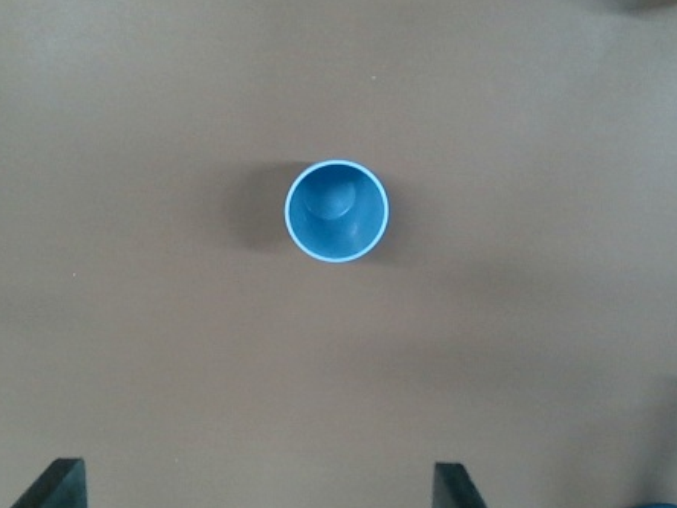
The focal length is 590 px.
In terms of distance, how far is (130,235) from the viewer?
549 millimetres

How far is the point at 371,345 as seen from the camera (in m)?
0.593

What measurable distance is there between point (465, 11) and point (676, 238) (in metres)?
0.299

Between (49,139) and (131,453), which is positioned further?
(131,453)

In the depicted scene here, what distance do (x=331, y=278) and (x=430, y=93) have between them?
0.634ft

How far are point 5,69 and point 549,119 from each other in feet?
1.611

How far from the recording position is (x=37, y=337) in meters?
0.567

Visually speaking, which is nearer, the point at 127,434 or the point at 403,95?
the point at 403,95

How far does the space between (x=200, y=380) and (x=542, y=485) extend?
0.385 metres

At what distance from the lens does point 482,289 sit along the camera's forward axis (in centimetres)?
58.6

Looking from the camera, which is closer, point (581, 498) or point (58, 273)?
point (58, 273)

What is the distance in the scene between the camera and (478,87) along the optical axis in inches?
21.20

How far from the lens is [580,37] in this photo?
53.4cm

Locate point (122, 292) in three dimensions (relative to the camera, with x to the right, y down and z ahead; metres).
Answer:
(-0.210, 0.037, 0.562)

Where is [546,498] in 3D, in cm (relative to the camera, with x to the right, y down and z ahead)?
(22.6, 26.7, 65.1)

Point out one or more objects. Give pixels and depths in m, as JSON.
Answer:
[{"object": "empty blue cup", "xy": [334, 212], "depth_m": 0.554}]

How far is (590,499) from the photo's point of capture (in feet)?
2.149

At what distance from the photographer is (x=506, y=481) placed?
64.2cm
